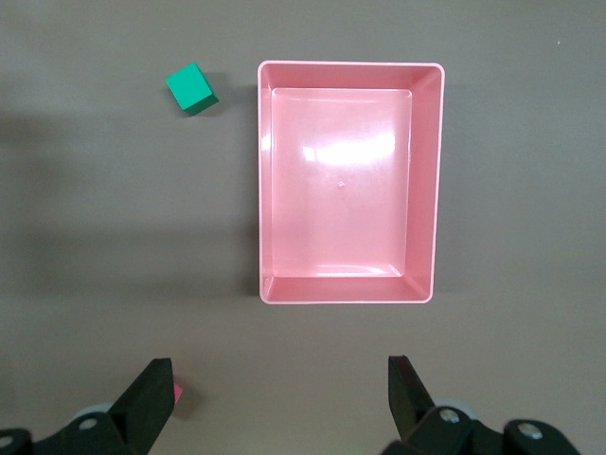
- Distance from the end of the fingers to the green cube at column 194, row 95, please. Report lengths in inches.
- approx. 17.6 in
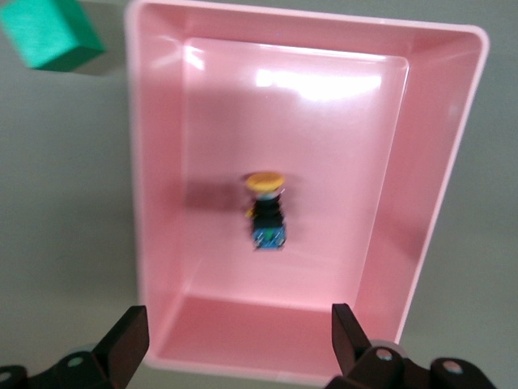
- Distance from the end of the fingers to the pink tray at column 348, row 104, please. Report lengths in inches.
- approx. 9.1 in
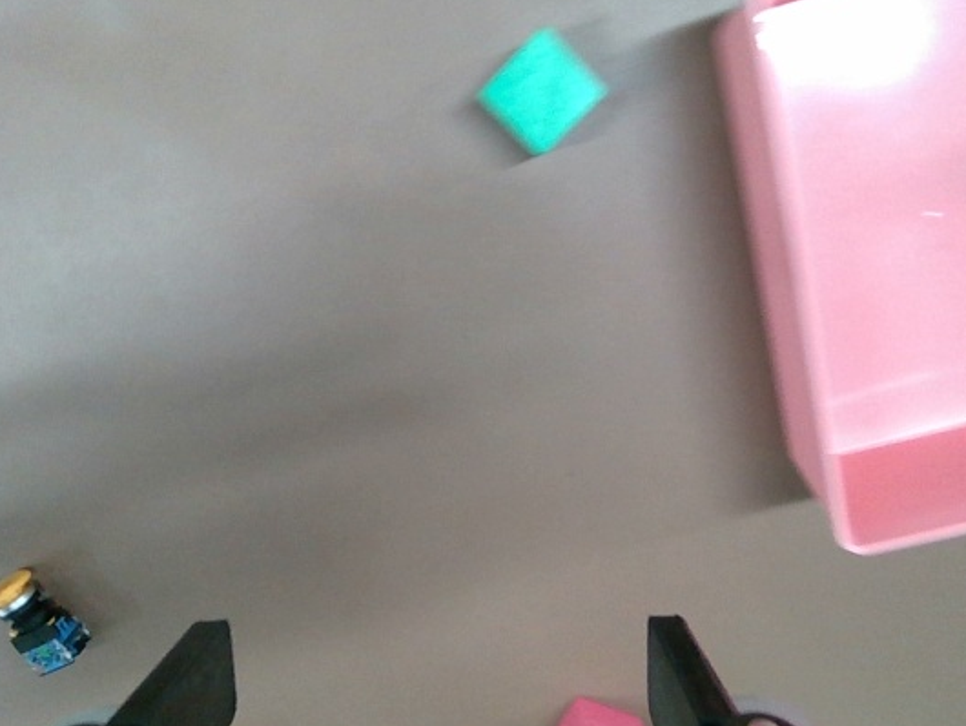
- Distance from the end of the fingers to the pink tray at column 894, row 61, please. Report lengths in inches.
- approx. 16.8 in
